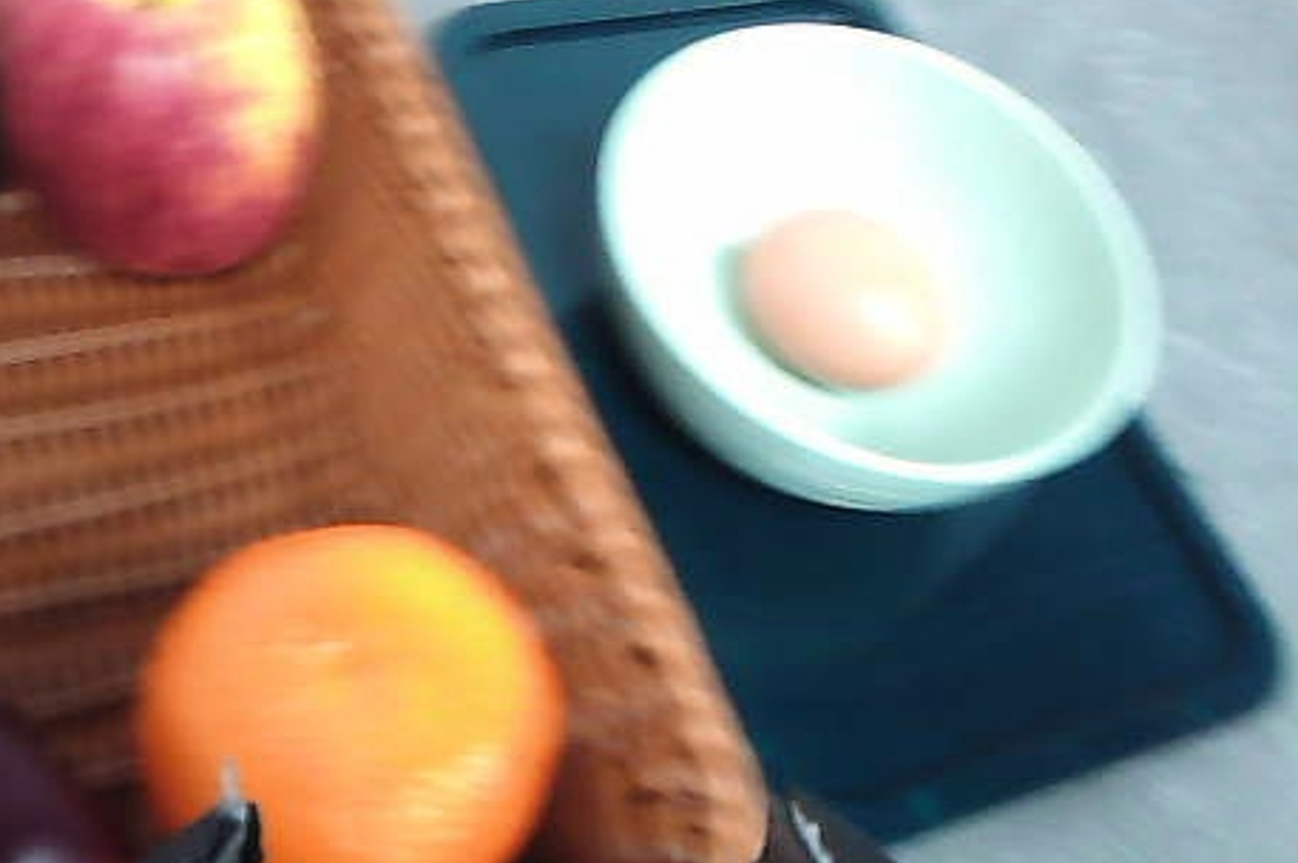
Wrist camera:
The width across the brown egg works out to 5.4 cm.
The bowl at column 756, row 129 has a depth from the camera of 36.0 cm.
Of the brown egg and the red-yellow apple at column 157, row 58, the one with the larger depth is the brown egg.
